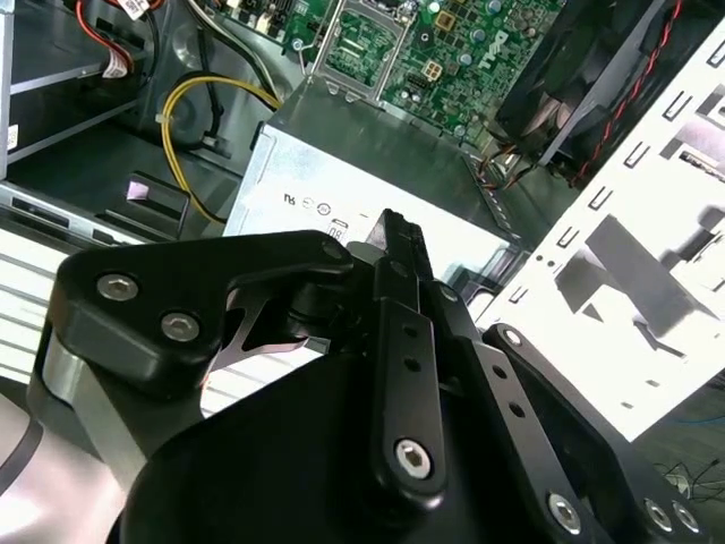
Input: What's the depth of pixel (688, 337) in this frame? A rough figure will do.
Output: 11 in
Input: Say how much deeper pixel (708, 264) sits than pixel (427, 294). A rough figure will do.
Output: 11 in
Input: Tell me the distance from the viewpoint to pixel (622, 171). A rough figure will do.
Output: 7 in
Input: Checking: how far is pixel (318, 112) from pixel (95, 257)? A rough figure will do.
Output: 8 in
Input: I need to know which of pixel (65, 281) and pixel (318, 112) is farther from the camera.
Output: pixel (318, 112)
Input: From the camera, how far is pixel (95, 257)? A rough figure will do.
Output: 3 in
